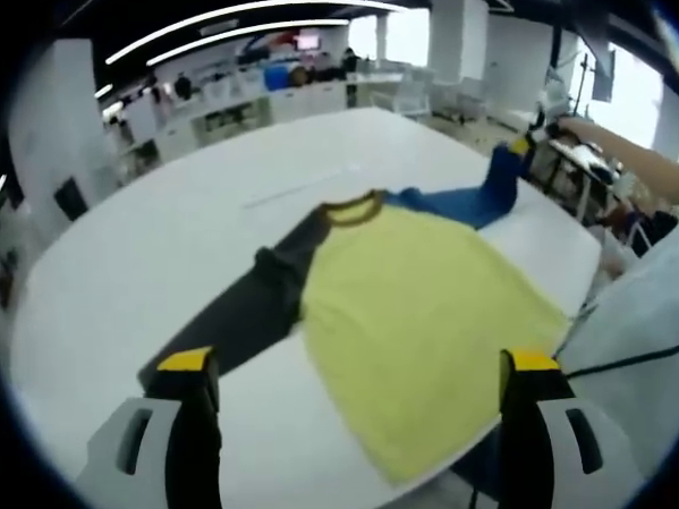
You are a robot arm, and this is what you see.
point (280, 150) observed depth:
0.72 m
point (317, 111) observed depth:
2.13 m
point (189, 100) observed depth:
3.57 m
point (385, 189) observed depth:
0.49 m
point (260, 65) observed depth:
4.05 m
